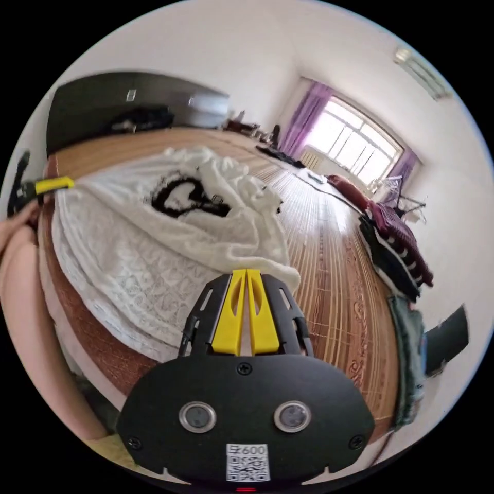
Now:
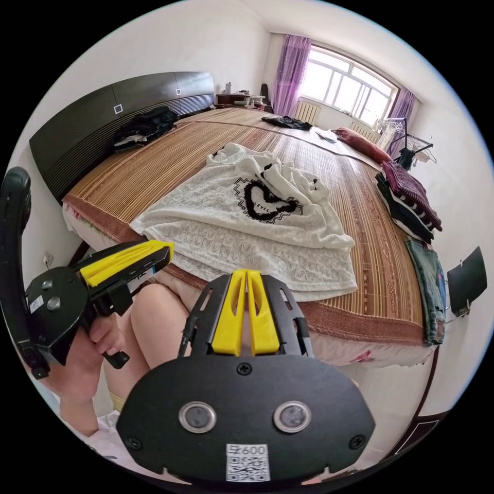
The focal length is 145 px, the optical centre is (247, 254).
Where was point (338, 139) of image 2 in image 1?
[327, 182]
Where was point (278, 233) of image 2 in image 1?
[166, 231]
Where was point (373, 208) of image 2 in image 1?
[349, 248]
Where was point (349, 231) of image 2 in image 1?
[304, 268]
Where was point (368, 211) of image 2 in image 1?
[342, 249]
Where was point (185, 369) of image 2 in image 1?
on the gripper
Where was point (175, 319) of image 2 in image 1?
out of view
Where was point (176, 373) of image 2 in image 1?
on the gripper
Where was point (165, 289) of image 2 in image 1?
out of view
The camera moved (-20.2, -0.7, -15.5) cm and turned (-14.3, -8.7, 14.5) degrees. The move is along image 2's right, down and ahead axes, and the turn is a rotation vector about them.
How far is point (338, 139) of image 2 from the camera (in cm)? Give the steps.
Same point in image 1: (327, 182)
Lens distortion: too large to triangulate
Estimated depth ≈ 109.1 cm
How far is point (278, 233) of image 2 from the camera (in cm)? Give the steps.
Same point in image 1: (166, 231)
Lens distortion: too large to triangulate
Estimated depth ≈ 38.2 cm
